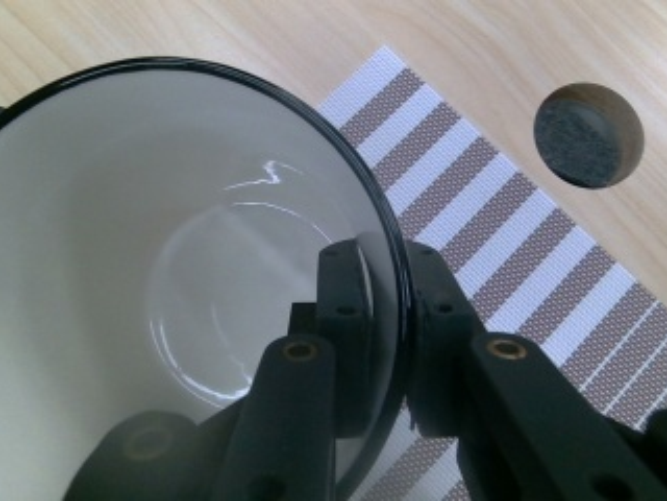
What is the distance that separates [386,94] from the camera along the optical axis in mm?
201

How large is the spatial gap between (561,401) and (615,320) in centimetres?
15.7

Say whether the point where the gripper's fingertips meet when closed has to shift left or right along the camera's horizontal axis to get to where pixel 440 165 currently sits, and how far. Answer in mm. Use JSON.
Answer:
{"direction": "right", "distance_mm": 37}

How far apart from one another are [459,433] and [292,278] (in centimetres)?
10.1

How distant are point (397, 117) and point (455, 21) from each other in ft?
0.181

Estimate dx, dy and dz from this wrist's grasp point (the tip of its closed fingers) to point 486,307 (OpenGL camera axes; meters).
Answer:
(0.054, -0.017, -0.075)

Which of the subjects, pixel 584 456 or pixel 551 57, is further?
pixel 551 57

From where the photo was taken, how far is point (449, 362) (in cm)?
7.7

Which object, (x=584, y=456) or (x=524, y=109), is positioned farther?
(x=524, y=109)

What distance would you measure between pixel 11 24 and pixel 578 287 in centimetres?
27.7

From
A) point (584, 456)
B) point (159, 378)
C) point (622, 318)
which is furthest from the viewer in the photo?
point (622, 318)

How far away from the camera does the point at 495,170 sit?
19.6cm

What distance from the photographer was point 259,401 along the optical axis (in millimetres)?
60

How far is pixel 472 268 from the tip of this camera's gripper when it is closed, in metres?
0.092

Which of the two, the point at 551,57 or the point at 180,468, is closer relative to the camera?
the point at 180,468

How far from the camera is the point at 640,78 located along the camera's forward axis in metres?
0.205

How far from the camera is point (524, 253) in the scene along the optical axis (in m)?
0.191

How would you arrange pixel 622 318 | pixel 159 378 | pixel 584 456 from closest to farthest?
pixel 584 456 → pixel 159 378 → pixel 622 318

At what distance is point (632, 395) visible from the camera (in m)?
0.183

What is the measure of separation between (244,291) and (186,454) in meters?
0.116

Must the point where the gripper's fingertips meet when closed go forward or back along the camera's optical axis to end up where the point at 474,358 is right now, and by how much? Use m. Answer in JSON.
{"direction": "back", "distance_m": 0.043}

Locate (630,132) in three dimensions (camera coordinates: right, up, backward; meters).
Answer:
(0.138, 0.055, -0.209)

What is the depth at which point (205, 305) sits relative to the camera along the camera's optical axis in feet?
0.551

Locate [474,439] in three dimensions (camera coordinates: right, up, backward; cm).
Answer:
(2.2, -3.0, -7.1)

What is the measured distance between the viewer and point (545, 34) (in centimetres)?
20.7

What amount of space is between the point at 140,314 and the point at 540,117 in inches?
7.36

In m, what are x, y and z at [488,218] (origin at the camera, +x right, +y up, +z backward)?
(0.066, 0.014, -0.193)
